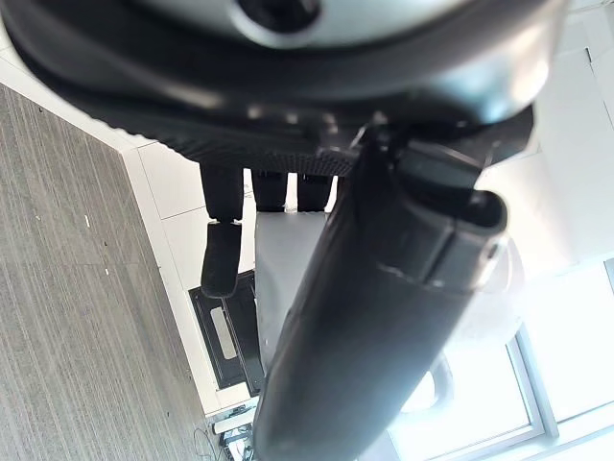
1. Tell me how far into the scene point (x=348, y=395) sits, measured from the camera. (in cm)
6.7
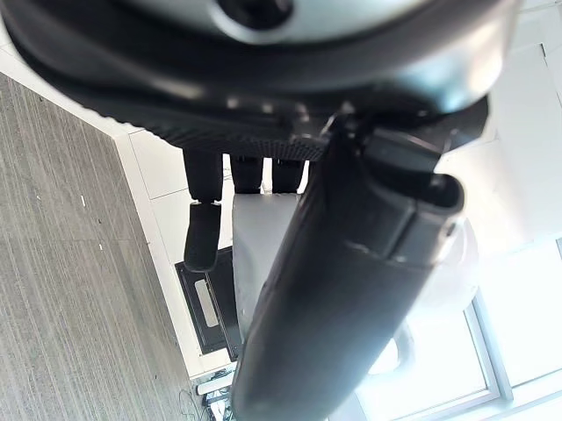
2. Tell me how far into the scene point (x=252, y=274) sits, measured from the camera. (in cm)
12.0
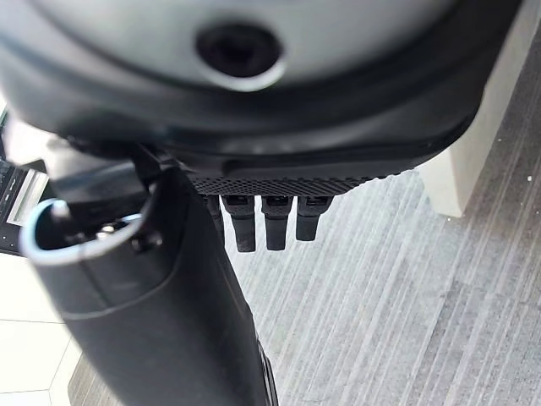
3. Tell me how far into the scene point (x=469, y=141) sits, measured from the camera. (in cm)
47.2
